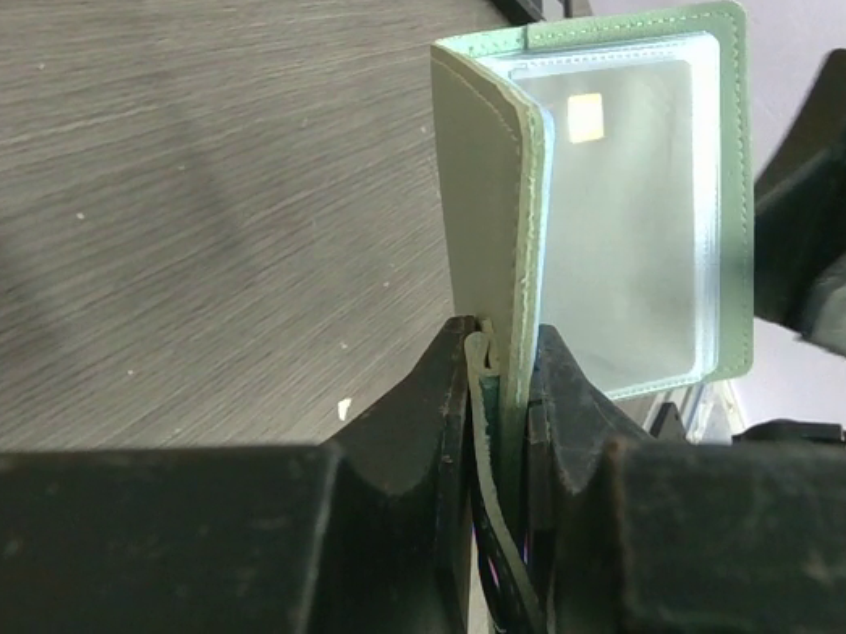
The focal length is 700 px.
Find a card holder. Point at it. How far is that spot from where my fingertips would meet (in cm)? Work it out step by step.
Where the fingertips would meet: pixel (492, 334), depth ≈ 14.9 cm
Card holder: pixel (586, 107), depth ≈ 16.5 cm
Ahead = object depth - fingertip depth = 16.5 - 14.9 = 1.6 cm
Right of the fingertips ≈ 2.2 cm
Down from the fingertips ≈ -5.1 cm
Total distance = √(ahead² + right² + down²) = √(1.6² + 2.2² + (-5.1)²) = 5.8 cm
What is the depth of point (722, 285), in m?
0.188
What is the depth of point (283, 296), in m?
0.289
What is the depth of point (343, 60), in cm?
35.5
